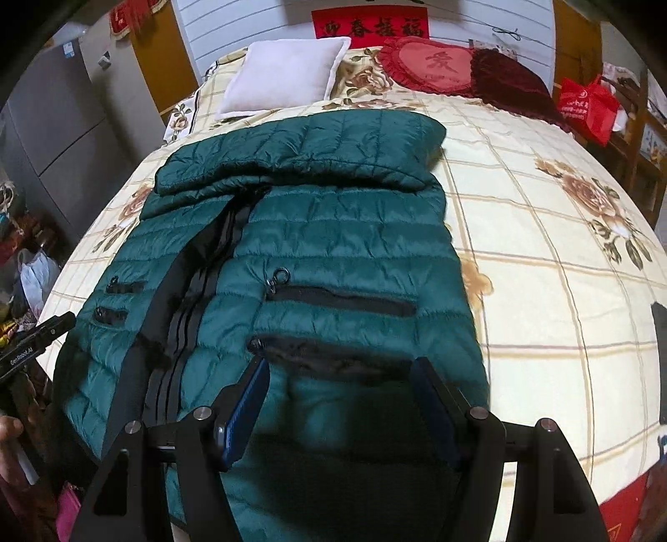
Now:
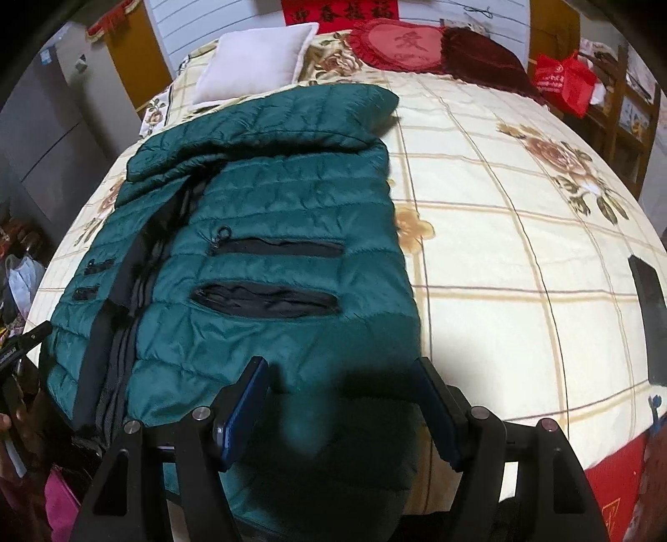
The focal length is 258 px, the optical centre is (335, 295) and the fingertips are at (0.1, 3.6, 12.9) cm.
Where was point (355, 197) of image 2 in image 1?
[423, 249]
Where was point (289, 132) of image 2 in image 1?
[346, 163]
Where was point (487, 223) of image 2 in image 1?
[537, 277]
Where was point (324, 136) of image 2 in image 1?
[383, 172]
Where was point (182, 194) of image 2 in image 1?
[223, 218]
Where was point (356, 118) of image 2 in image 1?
[415, 154]
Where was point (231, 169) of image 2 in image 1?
[277, 195]
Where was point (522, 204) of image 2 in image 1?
[565, 256]
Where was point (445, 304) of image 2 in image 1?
[503, 364]
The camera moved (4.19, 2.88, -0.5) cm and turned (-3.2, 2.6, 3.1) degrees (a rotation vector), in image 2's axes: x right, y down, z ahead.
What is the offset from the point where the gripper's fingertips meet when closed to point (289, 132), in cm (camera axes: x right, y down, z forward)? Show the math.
Match in image 1: (346, 163)
Lens distortion: too large to triangulate
Depth ≈ 23.5 cm
Right of the camera ≈ -5.0 cm
Down from the camera ≈ -17.6 cm
Offset = (right, down, depth) - fingertips = (-5.0, -17.6, 23.5) - (0.1, 3.6, 12.9) = (-5.1, -21.2, 10.6) cm
Would closing now pinch that exact spot? no
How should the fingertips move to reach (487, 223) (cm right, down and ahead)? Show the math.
Match in image 1: (537, 277)
Lens distortion: too large to triangulate
Depth ≈ 20.2 cm
Right of the camera ≈ 14.0 cm
Down from the camera ≈ -6.7 cm
Offset = (right, down, depth) - fingertips = (14.0, -6.7, 20.2) - (0.1, 3.6, 12.9) = (13.9, -10.3, 7.3) cm
Would closing now pinch that exact spot? no
